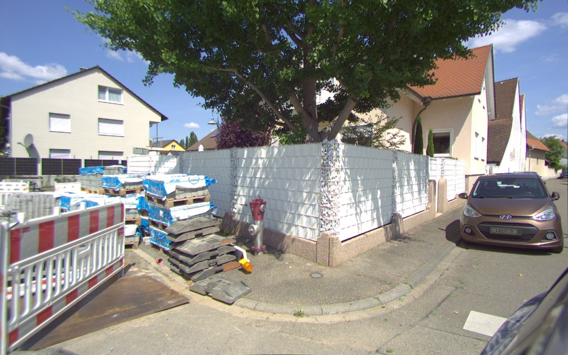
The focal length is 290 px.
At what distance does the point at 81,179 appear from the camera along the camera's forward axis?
10.2m

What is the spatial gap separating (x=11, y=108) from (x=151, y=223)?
952 inches

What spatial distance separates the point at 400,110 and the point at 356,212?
425 inches

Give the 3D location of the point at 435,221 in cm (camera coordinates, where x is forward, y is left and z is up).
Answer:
(863, -456, -133)

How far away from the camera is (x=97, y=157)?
25.5m

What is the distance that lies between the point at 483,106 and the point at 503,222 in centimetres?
1466

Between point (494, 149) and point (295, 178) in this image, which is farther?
point (494, 149)

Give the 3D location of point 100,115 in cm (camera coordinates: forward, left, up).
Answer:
(2550, 1561, 488)

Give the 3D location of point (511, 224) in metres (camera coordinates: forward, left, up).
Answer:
(5.58, -4.41, -0.93)

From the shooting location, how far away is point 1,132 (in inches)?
1166

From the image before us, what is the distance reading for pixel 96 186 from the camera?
851 cm

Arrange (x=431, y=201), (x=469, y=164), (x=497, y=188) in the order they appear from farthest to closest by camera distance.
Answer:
(x=469, y=164) → (x=431, y=201) → (x=497, y=188)

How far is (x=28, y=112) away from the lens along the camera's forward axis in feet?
73.1

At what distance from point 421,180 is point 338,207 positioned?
4.92m

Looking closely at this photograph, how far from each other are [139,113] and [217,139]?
1502 cm

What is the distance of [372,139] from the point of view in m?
11.7

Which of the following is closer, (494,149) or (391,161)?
(391,161)

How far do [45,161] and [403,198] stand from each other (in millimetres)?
23023

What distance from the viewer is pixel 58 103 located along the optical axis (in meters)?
23.5

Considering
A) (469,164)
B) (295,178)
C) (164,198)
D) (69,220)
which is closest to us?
(69,220)

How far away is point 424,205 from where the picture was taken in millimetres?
8884

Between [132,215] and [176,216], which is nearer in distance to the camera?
[176,216]

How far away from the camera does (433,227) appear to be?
7.68 m
